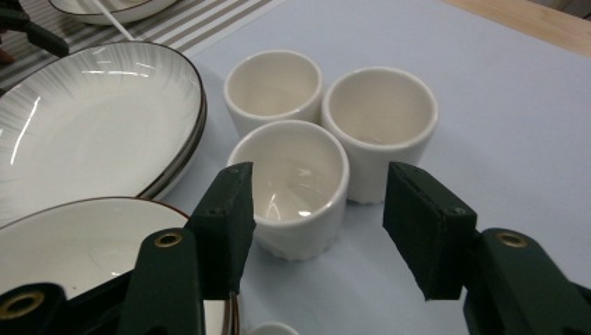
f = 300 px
point (95, 264) distance to camera (m) = 0.152
camera distance point (142, 115) minus point (470, 165) (m) = 0.041
point (121, 18) / point (113, 117) distance (m) = 0.141
point (154, 56) depth beyond point (119, 180) (m) = 0.041
range point (119, 180) to point (95, 264) (m) = 0.090
